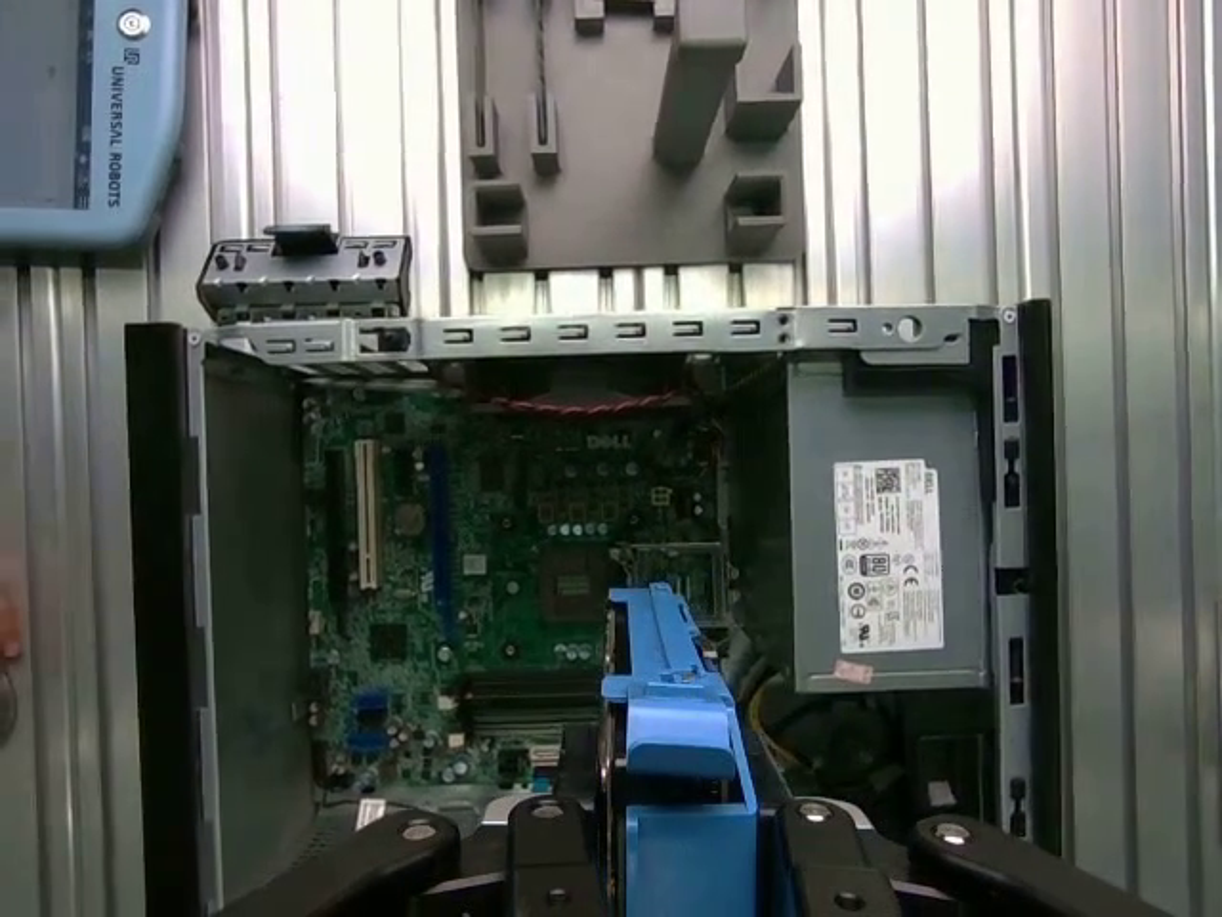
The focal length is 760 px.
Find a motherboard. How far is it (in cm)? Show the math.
Position in the image: (472, 530)
Edge pixels: (311, 591), (729, 582)
Span in pixels = √((729 − 311)² + (591 − 582)²) = 418 px
Physical span ≈ 24.3 cm
Distance = focal length × physical span / span in pixels = 760 × 24.3 / 418 = 44.2 cm
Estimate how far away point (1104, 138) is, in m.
0.46
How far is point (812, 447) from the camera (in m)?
0.30
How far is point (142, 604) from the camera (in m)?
0.29
